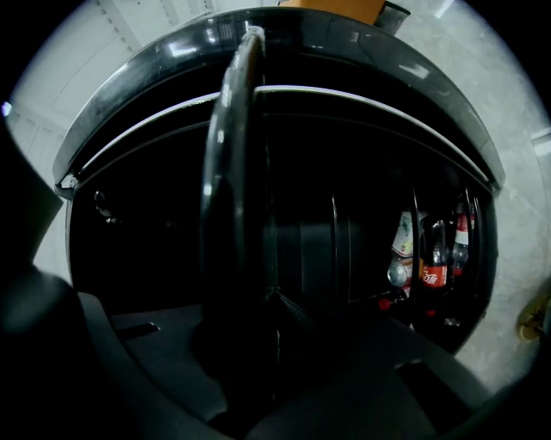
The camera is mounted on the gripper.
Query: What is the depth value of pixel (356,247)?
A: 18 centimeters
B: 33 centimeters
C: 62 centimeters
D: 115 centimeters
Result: B
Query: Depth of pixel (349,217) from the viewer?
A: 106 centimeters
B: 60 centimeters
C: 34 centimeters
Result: C
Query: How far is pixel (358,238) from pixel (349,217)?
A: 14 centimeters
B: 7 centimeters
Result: B
